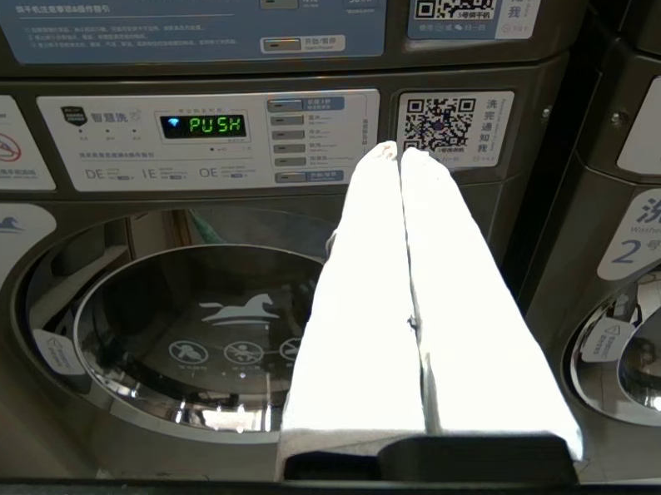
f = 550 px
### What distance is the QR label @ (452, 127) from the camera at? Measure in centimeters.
The camera is 50.5 cm from the QR label @ (452, 127).

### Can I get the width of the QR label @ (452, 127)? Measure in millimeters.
Somewhere near 102 mm.

